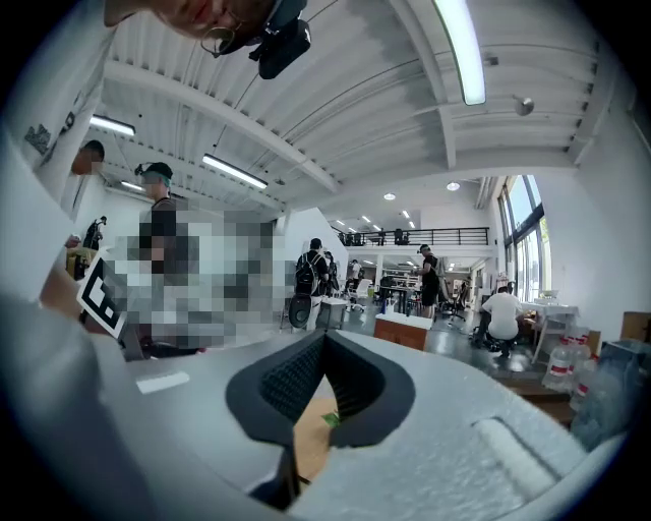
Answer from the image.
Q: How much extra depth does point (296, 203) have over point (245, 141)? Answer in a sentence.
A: Point (296, 203) is farther by 1.73 metres.
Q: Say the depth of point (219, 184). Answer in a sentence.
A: It's about 3.02 metres away.
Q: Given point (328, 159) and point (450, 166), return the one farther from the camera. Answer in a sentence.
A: Point (328, 159) is further away.
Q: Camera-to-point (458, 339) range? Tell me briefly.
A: Somewhere near 1.92 metres.
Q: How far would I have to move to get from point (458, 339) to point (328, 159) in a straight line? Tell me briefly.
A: Best guess: 3.60 metres.
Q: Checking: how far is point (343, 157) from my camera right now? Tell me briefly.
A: Close to 1.99 metres.
